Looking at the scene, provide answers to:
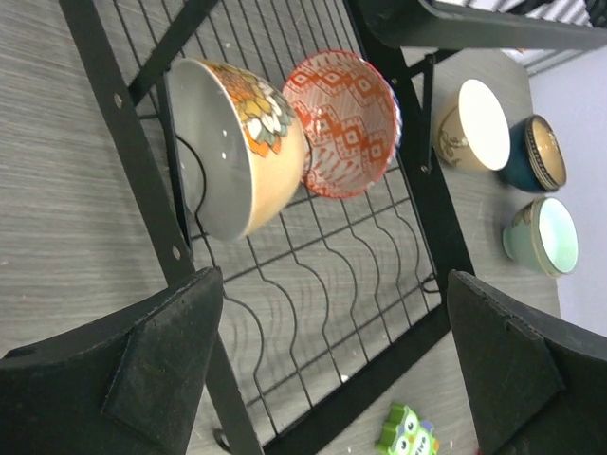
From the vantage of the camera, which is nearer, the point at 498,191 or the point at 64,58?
the point at 64,58

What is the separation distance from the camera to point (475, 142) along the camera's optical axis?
476mm

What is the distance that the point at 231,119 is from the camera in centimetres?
22.1

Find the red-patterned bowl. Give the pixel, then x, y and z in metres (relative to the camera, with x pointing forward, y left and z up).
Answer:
(346, 124), at (0.375, -0.040, 0.094)

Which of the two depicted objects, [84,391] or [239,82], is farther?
[239,82]

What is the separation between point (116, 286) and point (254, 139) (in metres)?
0.145

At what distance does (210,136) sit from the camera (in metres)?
0.301

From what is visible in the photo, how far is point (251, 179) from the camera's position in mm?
225

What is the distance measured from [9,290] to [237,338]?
5.60 inches

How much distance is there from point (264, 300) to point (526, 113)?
66.8cm

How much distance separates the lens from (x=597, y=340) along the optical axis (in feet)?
0.253

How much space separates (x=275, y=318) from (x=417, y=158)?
22.5cm

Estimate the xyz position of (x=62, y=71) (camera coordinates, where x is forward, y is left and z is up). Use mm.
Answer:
(288, 161, 104)

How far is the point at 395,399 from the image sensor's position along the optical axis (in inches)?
16.28

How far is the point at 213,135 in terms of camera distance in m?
0.300

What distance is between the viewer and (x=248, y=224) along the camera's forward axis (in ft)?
0.800

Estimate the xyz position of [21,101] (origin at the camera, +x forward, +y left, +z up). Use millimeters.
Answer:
(271, 176, 79)

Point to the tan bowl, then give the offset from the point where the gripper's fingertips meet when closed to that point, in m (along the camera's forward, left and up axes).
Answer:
[243,142], offset (0.070, 0.042, 0.063)

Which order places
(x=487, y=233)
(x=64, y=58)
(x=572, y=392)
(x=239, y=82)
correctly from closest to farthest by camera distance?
(x=572, y=392) < (x=239, y=82) < (x=64, y=58) < (x=487, y=233)
